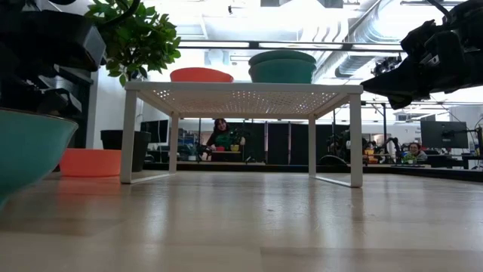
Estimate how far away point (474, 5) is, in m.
0.376
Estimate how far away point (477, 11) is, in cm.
37.4
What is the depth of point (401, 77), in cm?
39.7
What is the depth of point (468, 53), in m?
0.375
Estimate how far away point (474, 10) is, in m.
0.376
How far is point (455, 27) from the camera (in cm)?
40.1
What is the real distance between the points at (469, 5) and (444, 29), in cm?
6.5
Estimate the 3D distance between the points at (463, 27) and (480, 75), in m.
0.083
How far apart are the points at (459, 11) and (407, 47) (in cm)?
8.2
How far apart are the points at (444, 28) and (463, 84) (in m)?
0.089
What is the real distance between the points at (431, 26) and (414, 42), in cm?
3.7
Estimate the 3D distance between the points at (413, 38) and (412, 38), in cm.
0.2
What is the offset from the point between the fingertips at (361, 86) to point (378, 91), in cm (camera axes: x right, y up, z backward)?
2.5, -1.0, 0.5
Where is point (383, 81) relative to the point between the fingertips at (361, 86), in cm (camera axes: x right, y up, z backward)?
2.7, 0.4, 1.8
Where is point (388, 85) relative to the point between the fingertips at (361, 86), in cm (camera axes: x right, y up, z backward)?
3.2, -0.2, 2.2
